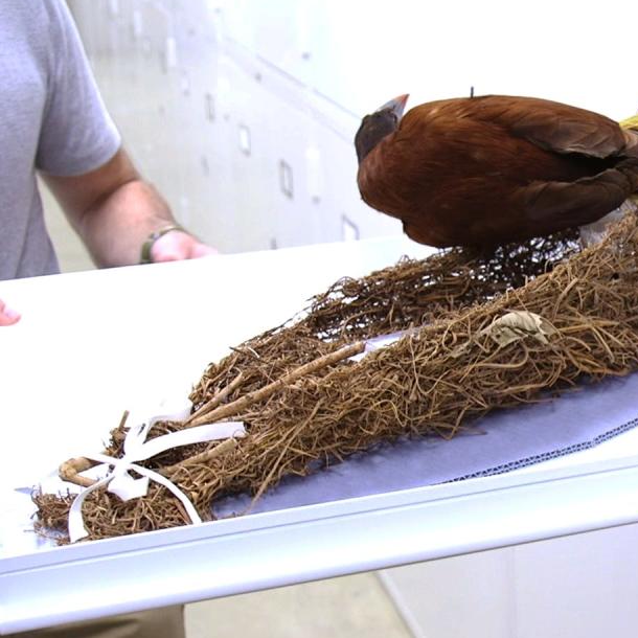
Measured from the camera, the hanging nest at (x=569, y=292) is 1.643 metres away.
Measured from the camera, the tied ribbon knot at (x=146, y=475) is 1.463 metres away.
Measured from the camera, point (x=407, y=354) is 1.574 metres away.
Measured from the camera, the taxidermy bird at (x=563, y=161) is 1.683 metres away.
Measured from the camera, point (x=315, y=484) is 1.488 metres away.
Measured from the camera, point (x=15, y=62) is 2.454 metres away.
